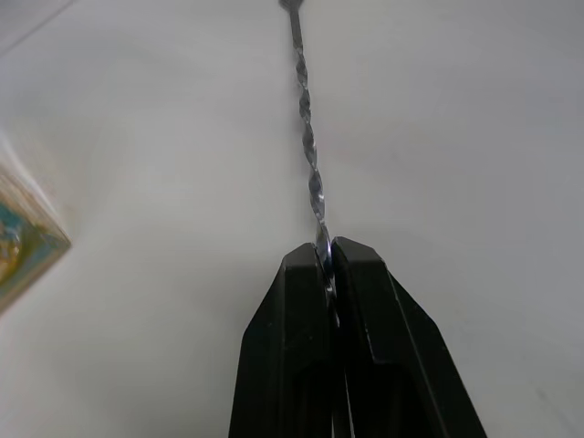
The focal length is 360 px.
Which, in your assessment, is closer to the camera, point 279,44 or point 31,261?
point 31,261

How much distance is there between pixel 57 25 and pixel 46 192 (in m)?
0.14

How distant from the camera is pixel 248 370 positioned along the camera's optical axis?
59 millimetres

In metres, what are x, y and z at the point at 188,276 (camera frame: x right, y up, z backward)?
(-0.032, -0.019, -0.112)

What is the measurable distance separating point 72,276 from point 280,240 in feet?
0.24

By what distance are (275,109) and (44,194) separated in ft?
0.33

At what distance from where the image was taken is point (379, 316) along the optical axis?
0.213ft

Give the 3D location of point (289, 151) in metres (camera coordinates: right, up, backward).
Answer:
(-0.001, 0.023, -0.129)

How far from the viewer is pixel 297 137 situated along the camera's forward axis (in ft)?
0.43

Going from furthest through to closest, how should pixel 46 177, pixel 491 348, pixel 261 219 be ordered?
pixel 46 177 → pixel 261 219 → pixel 491 348

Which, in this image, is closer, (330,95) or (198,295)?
(198,295)

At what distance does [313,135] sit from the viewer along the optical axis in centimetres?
13.1

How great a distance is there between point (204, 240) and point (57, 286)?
0.06 m

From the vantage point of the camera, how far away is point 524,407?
0.08 m

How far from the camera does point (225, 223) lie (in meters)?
0.12

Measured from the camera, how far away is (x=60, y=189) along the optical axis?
0.483 feet

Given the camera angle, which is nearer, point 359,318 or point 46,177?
point 359,318

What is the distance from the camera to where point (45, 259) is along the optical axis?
0.13 metres

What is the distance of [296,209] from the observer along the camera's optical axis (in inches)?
4.55

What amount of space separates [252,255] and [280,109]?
6.2cm

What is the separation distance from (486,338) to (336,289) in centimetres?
4.0

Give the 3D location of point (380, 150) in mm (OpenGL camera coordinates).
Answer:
(30, 22, -122)

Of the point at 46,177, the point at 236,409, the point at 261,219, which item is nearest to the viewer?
the point at 236,409
